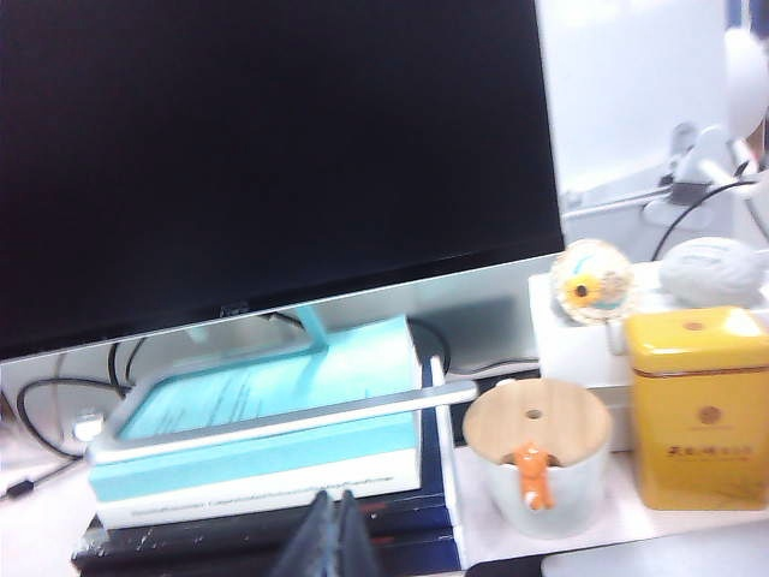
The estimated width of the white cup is 83mm.
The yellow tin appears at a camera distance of 360mm.
